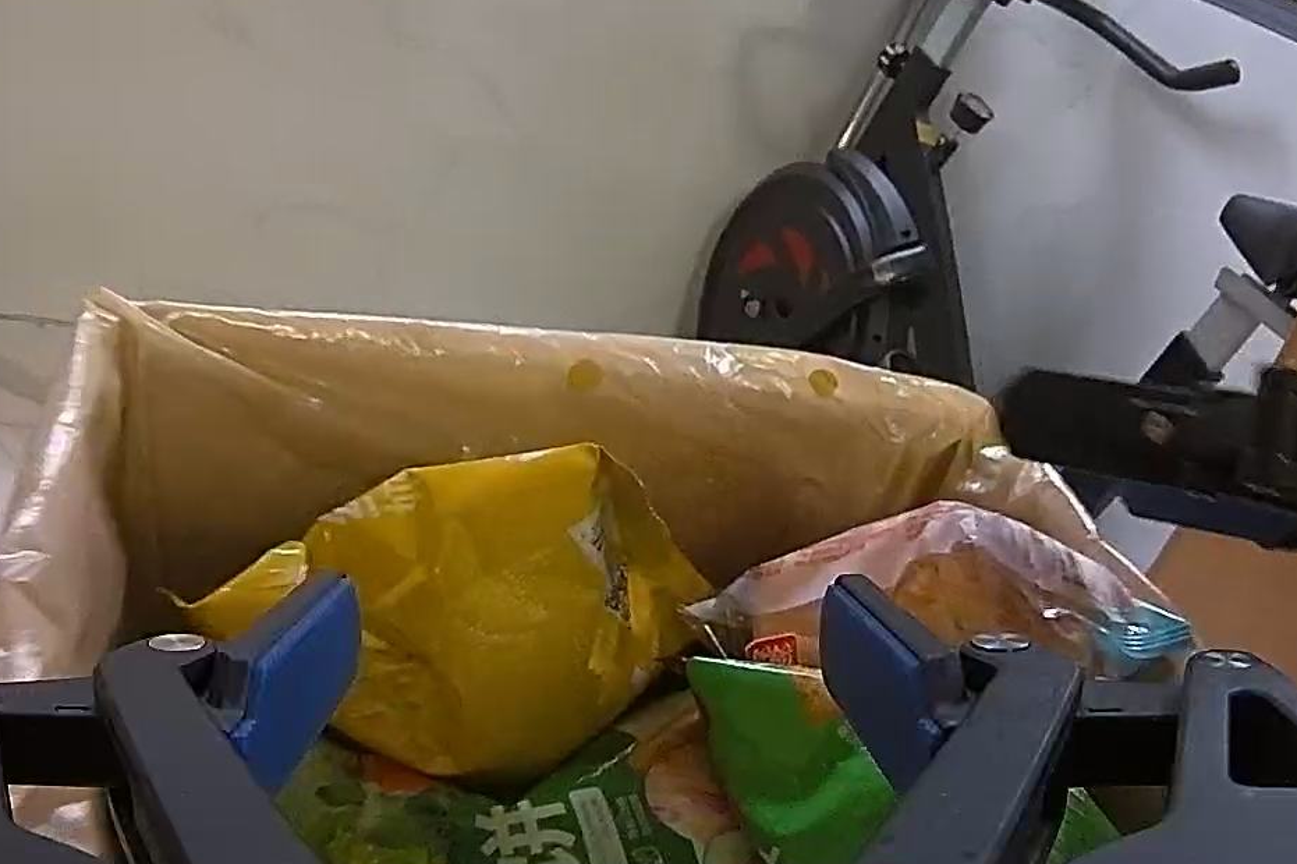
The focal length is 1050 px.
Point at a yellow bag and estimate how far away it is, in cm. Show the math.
Pixel: (523, 588)
Edges: (373, 489), (557, 762)
Apparent span = sqrt((557 - 373)**2 + (762 - 489)**2) = 329 px
Physical span ~ 8.1 cm
Depth = focal length * physical span / apparent span = 1050 * 8.1 / 329 = 25.9 cm
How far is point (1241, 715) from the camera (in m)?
0.079
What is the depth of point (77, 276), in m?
1.442
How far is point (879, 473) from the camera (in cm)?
33.8
